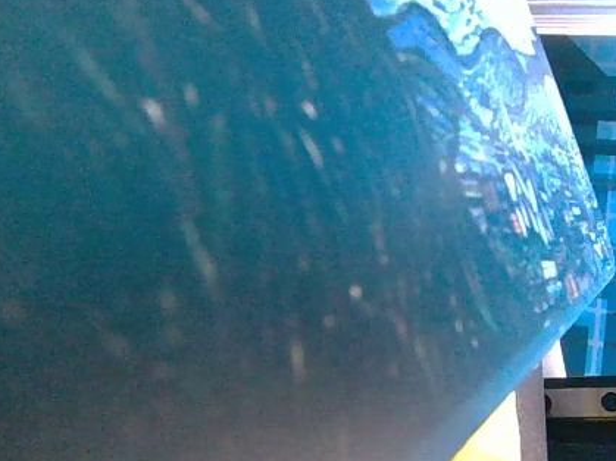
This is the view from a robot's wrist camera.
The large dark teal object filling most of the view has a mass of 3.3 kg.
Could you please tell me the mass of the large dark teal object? The large dark teal object has a mass of 3.3 kg.
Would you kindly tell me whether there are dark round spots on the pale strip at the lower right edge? Yes, there are dark round spots on that strip.
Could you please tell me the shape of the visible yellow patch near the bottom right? Roughly a triangle.
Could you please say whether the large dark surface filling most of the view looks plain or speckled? It looks speckled, with many small pale spots and streaks.
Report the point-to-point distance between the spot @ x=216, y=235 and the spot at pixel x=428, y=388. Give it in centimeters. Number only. 3.0
